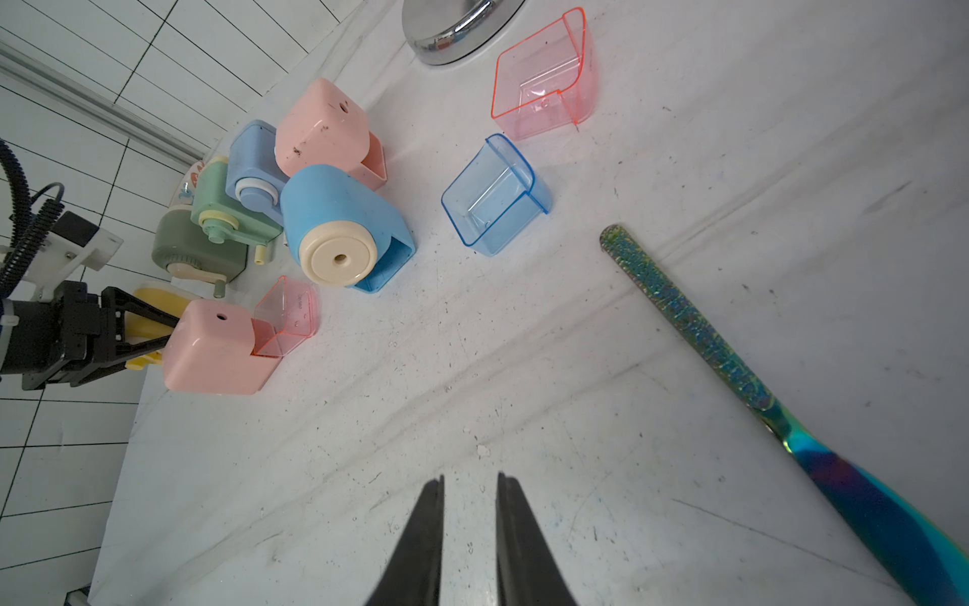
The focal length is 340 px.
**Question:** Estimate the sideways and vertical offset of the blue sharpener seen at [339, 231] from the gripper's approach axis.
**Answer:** 83mm left; 31mm up

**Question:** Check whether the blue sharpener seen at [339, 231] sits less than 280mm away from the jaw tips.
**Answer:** yes

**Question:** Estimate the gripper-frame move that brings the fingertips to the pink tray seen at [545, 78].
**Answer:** 52mm right; 114mm up; 228mm forward

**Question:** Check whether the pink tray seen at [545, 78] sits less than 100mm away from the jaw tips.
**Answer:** no

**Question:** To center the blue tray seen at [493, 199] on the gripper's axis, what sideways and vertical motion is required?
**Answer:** 14mm right; 41mm up

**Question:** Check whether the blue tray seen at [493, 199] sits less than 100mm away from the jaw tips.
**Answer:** no

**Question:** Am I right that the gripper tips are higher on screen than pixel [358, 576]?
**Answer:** yes

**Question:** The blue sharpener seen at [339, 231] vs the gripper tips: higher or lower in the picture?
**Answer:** higher

